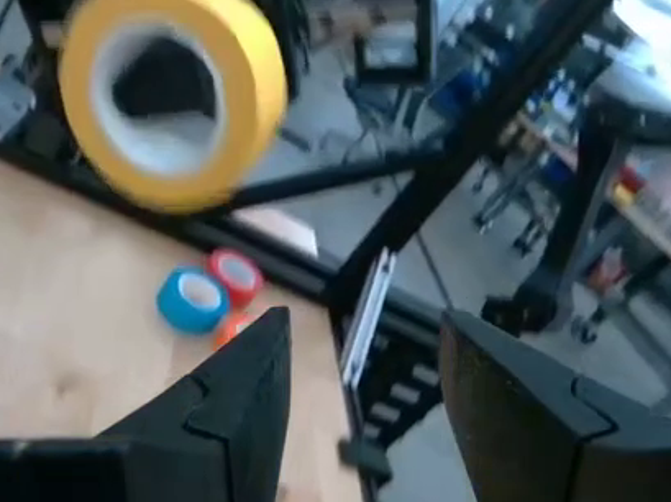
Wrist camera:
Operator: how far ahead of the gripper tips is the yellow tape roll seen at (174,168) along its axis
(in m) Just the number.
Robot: 0.056
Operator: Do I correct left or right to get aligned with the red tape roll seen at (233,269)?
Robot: left
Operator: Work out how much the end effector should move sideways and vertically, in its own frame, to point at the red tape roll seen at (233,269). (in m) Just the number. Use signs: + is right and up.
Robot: -0.093, -0.168
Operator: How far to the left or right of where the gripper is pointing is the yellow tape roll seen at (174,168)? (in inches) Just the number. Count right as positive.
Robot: -2.0
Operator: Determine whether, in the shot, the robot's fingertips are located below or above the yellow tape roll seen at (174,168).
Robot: below
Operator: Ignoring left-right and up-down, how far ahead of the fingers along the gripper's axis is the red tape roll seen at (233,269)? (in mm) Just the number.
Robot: 406
